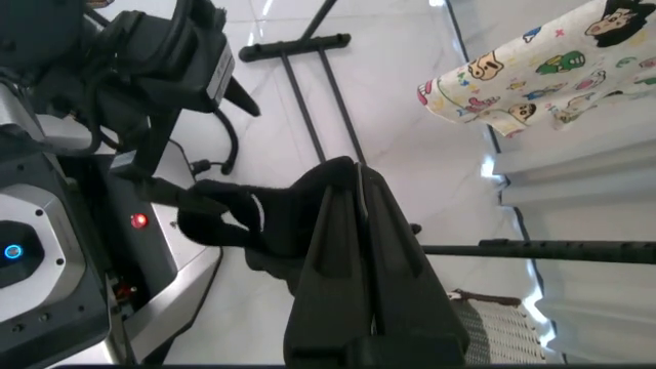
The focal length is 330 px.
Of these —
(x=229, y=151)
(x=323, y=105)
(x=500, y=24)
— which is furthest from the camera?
(x=500, y=24)

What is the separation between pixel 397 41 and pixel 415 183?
1.837 ft

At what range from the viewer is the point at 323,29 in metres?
1.146

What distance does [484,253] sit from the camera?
699 mm

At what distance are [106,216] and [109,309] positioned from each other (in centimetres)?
26.8

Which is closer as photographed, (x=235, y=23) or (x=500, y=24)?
(x=235, y=23)

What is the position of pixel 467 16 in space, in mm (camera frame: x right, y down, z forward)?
(610, -701, 1389)

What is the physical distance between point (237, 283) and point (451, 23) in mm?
1357

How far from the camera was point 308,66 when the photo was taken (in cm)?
109.9

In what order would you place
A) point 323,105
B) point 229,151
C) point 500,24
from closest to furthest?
point 229,151 → point 323,105 → point 500,24

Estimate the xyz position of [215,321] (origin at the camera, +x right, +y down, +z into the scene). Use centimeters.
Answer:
(-29.0, 37.3, 87.8)

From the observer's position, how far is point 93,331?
1.249 ft

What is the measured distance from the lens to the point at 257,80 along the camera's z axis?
3.326 feet

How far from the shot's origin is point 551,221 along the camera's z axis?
1.320m

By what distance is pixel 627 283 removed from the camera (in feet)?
3.768

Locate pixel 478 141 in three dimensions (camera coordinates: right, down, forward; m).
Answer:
(0.651, -0.170, 1.391)

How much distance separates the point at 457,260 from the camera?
49.87 inches

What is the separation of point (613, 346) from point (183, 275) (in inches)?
61.34

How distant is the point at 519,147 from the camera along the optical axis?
4.458 ft

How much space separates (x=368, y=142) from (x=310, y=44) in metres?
0.380

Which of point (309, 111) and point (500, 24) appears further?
point (500, 24)

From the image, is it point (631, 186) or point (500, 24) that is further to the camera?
point (500, 24)

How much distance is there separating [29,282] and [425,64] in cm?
135.1
